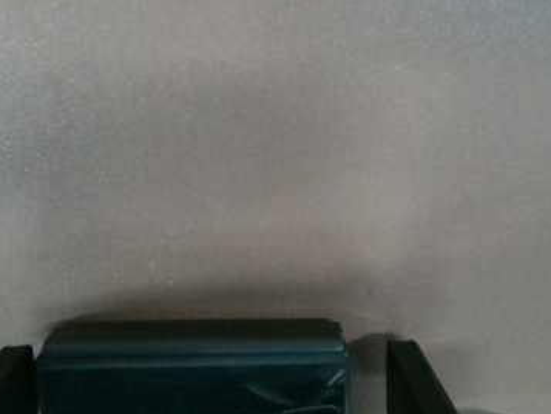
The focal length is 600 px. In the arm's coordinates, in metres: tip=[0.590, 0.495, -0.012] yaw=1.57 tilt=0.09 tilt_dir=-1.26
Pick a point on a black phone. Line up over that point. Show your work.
Black phone: pixel (193, 413)
Where the gripper would land: (211, 354)
Error right in the image ≈ 0.000 m
Error up in the image ≈ 0.002 m
Image right, in the arm's axes = (cos(yaw), sin(yaw)) = (cos(1.57), sin(1.57)) = (0.001, 1.000)
Image up, in the arm's axes = (-sin(yaw), cos(yaw)) = (-1.000, 0.001)
Move = error right · image right + error up · image up = 0.000 · (0.001, 1.000) + 0.002 · (-1.000, 0.001) = (-0.002, 0.000) m
New position = tip + move = (0.590, 0.495) + (-0.002, 0.000) = (0.588, 0.495) m
Distance to move = √((-0.002)² + 0.000²) = 0.002 m
Lined up to begin with (within 0.02 m)? 0.002 < 0.02, so yes
